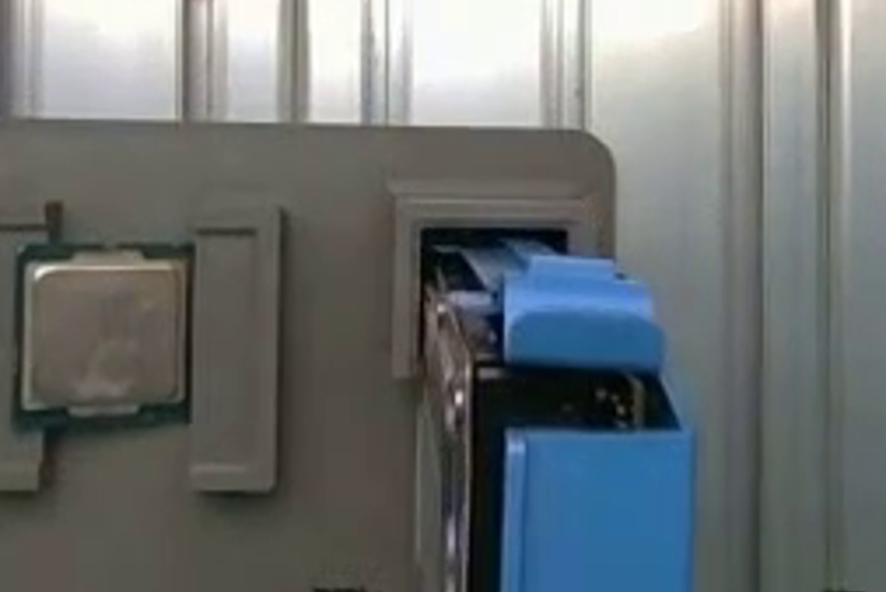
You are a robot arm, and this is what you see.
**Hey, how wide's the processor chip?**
3.3 centimetres

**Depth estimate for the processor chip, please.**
28.3 centimetres

